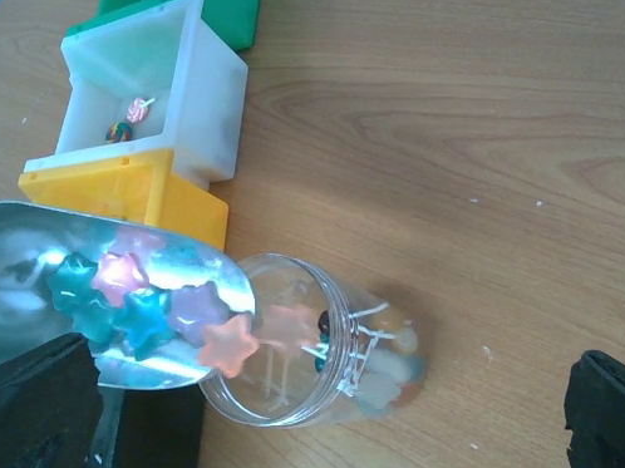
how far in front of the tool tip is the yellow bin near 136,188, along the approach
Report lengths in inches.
8.0 in

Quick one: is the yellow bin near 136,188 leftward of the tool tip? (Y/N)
Y

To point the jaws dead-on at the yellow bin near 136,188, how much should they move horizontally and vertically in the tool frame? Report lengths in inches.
5.0 in to the left, 2.2 in down

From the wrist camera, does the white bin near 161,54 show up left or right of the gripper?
left

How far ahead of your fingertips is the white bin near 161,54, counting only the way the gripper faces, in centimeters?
33.9 cm

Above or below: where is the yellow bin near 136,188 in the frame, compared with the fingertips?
above

